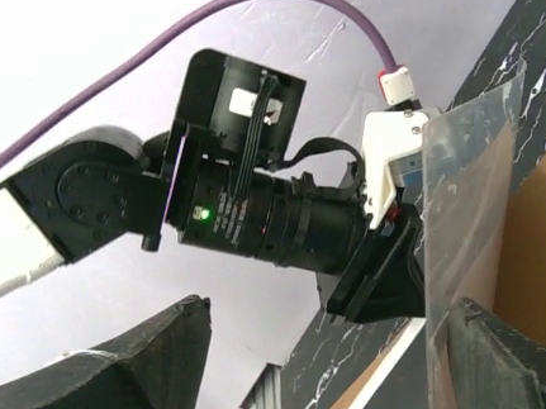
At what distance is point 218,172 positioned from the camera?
1.110ft

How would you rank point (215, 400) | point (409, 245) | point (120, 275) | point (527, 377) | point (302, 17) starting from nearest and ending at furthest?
point (527, 377)
point (409, 245)
point (302, 17)
point (120, 275)
point (215, 400)

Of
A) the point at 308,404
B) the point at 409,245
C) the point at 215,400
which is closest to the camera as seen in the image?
the point at 409,245

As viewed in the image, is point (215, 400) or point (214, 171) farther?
point (215, 400)

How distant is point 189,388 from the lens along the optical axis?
0.129m

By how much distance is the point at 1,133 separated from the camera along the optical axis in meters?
0.560

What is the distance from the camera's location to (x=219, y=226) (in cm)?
34.1

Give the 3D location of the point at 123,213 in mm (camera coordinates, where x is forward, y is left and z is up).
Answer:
(328, 83, -6)

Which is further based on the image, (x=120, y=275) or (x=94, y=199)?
(x=120, y=275)

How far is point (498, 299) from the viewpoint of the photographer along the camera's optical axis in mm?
358

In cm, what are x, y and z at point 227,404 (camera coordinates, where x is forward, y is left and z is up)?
(74.7, 6.1, -27.3)

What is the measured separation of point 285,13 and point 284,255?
262 mm

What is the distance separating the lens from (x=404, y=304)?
394 mm

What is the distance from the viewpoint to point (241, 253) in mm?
352

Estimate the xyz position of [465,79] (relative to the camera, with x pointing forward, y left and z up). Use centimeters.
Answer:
(52.4, -18.8, 12.3)

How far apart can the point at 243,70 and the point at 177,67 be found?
0.226 metres

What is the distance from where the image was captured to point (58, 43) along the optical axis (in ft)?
1.717

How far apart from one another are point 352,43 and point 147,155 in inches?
10.41

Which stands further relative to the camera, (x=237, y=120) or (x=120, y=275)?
(x=120, y=275)

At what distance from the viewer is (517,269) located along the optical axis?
0.352 meters

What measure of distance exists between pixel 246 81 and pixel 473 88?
27.5cm

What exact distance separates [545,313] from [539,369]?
262 mm

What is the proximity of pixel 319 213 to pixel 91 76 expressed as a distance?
29.4 centimetres
